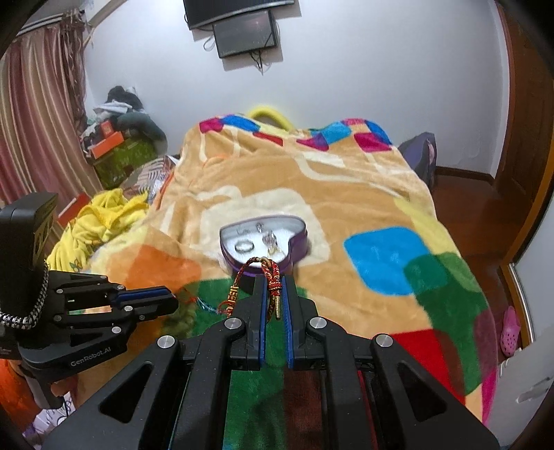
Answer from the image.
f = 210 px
what depth is the yellow cloth at pixel (100, 215) at
In meters, please. Answer in JSON.
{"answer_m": 0.537}

Nearer to camera: pixel (304, 55), or pixel (131, 210)? Answer in JSON.
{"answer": "pixel (131, 210)"}

I'd like the distance from the camera to pixel (209, 158). In meters, please. Answer in JSON.
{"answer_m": 0.611}

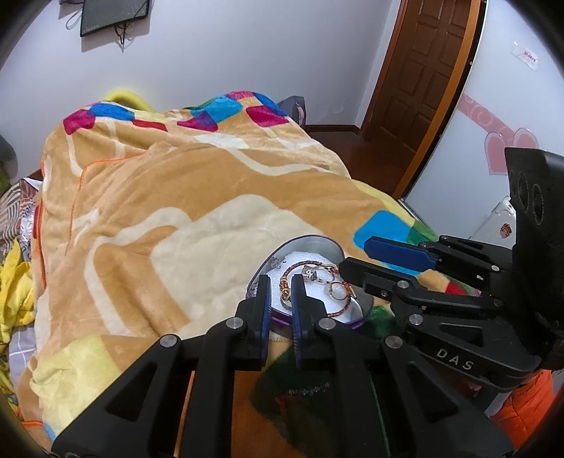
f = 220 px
what depth is the wooden door at pixel (419, 81) at
In meters, please. Answer in JSON.
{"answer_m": 1.178}

Nearer to camera: pixel (427, 309), or the orange patchwork blanket at pixel (183, 197)? Answer in JSON.
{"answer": "pixel (427, 309)"}

I'd like the distance from the camera to pixel (274, 302). In meters, please. Answer in JSON.
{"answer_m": 0.153}

